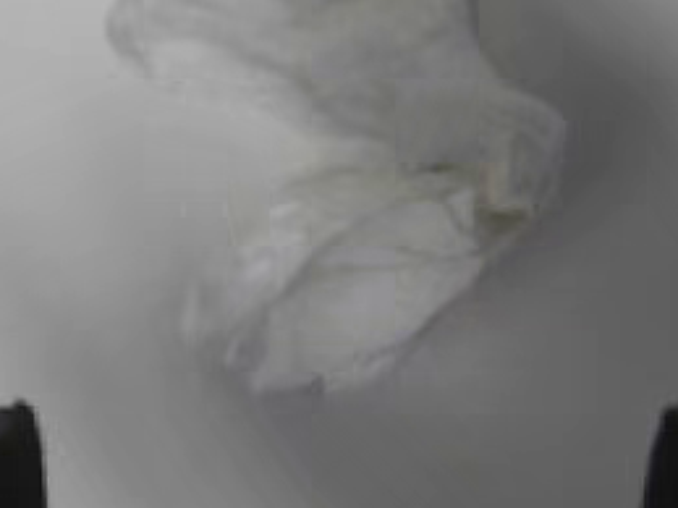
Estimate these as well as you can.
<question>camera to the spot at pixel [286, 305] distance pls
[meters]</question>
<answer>The spot at pixel [286, 305] sits about 0.203 m away.</answer>
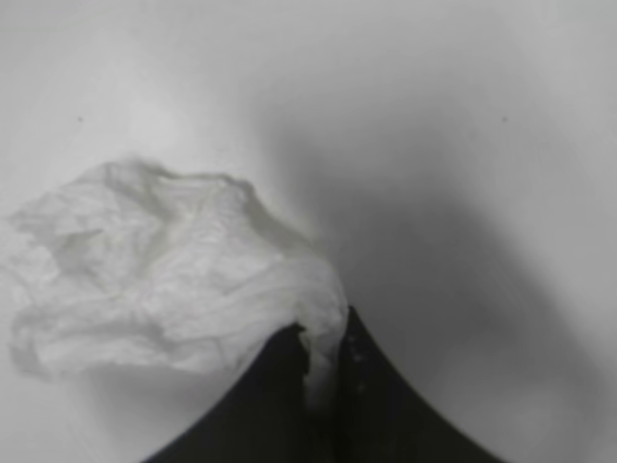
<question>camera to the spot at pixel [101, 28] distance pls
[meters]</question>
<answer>The spot at pixel [101, 28] sits about 0.096 m away.</answer>
